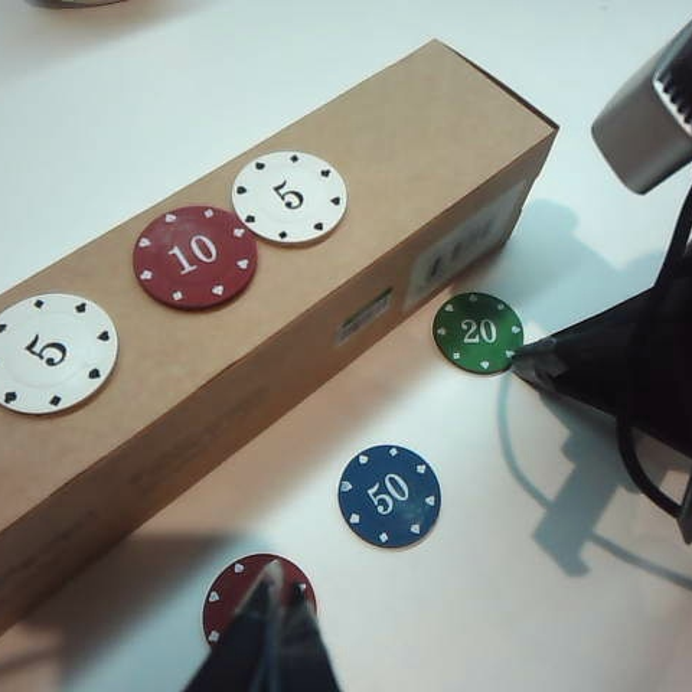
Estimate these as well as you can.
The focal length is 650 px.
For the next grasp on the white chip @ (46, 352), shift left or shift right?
I'm going with left.
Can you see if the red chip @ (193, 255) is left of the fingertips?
Yes
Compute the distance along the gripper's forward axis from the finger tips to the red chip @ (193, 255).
12.8 centimetres.
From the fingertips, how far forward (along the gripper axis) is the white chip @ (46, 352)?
Approx. 9.8 centimetres.
